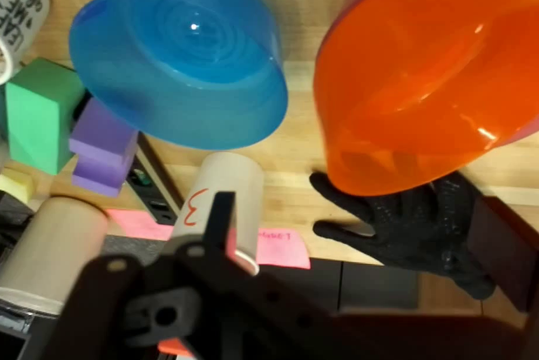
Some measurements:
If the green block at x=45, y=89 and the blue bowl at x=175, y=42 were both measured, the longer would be the blue bowl.
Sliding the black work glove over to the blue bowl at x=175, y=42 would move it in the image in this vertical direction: up.
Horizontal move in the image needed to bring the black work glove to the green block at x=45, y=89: left.
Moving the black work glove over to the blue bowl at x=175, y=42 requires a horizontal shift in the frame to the left.
